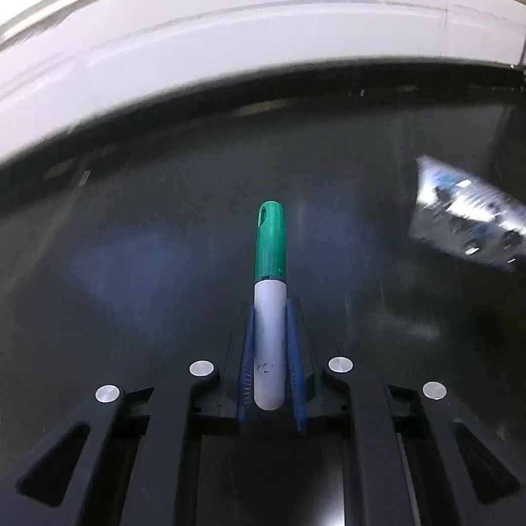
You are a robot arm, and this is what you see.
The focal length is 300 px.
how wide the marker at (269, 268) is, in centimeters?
Approximately 1.3 centimeters.
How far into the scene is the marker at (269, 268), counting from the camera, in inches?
Approximately 5.0 inches.
